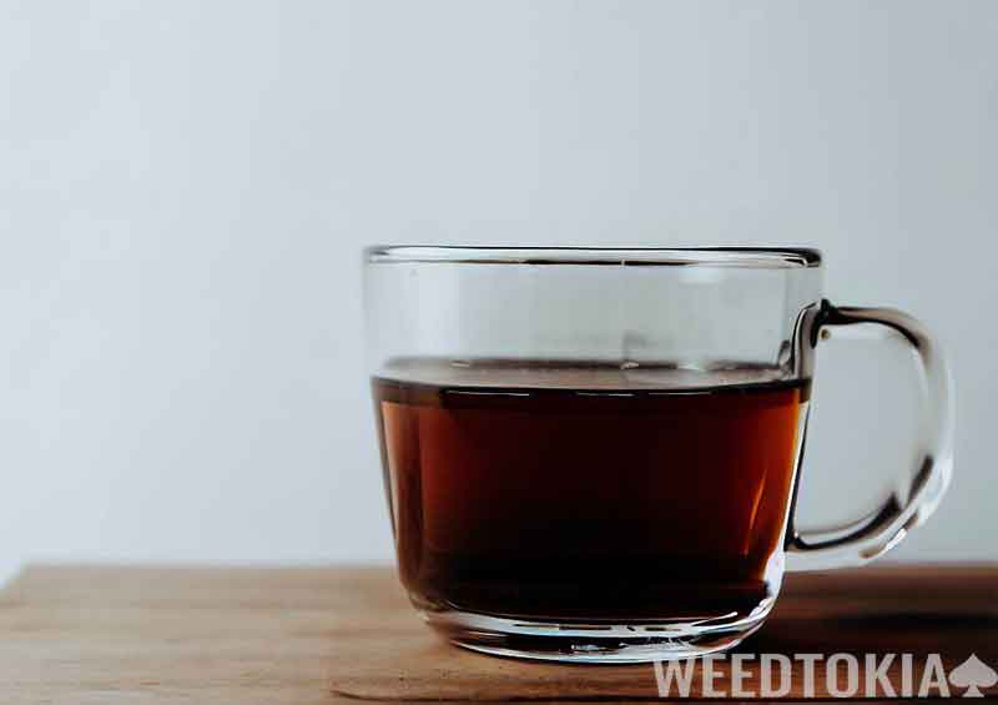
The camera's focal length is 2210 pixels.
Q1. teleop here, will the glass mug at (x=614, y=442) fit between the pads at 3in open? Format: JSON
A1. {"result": false}

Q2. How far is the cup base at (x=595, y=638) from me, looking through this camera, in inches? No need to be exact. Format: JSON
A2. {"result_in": 17}

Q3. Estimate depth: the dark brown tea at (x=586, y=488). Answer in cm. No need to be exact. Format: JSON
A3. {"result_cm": 42}

